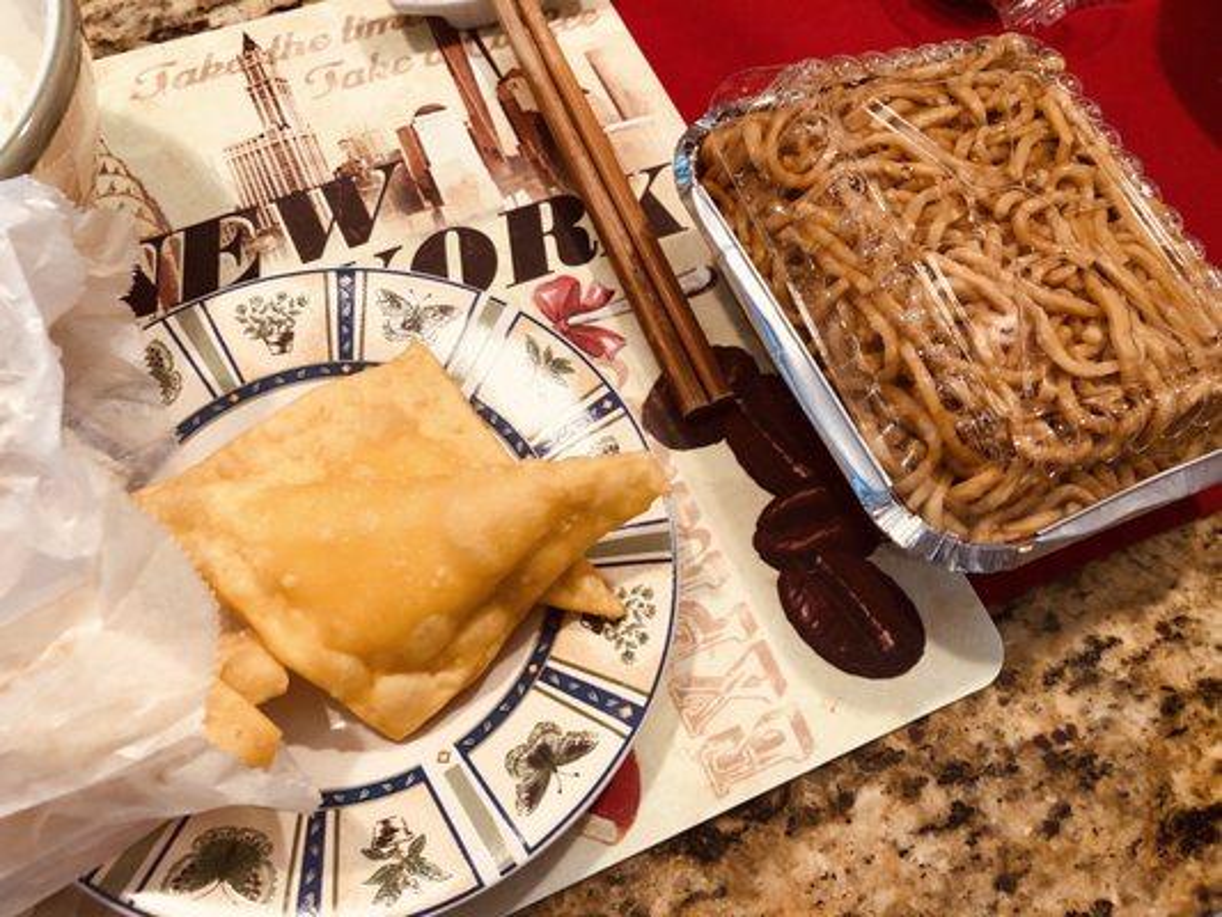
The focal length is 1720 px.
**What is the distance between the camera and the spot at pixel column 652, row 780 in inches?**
Around 21.6 inches.

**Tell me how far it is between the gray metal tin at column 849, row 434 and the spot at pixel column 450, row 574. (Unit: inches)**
~5.7 inches

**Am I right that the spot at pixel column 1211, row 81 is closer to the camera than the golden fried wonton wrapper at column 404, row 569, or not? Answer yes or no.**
no

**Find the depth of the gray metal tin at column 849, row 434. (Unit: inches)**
22.3 inches, roughly.

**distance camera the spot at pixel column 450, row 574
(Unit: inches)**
About 20.0 inches.

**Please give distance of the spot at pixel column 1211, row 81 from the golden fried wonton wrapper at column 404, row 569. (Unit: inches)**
Straight line: 16.4 inches.

